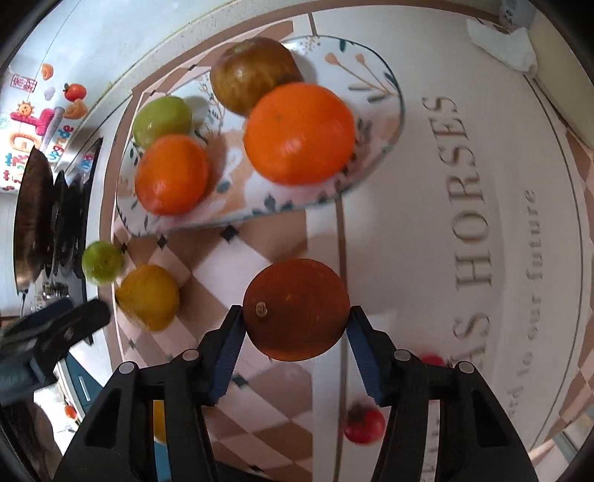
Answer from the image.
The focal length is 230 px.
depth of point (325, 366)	14.3 cm
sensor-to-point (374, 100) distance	12.1 cm
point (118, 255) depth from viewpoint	20.9 cm
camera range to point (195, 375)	6.4 cm
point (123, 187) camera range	19.3 cm
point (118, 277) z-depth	22.6 cm
